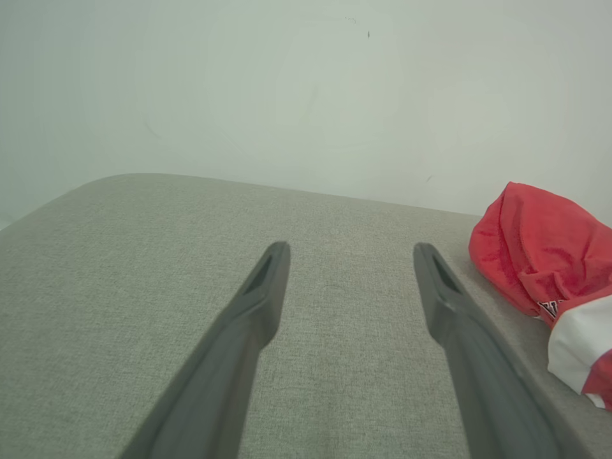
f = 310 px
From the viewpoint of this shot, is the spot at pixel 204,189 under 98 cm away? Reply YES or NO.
YES

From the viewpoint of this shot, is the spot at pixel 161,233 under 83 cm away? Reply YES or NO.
YES

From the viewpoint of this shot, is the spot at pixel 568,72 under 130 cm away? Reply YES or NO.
YES

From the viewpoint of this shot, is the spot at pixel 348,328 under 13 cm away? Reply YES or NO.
NO

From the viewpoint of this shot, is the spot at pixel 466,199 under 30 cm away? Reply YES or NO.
NO

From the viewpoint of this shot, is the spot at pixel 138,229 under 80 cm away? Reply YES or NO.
YES

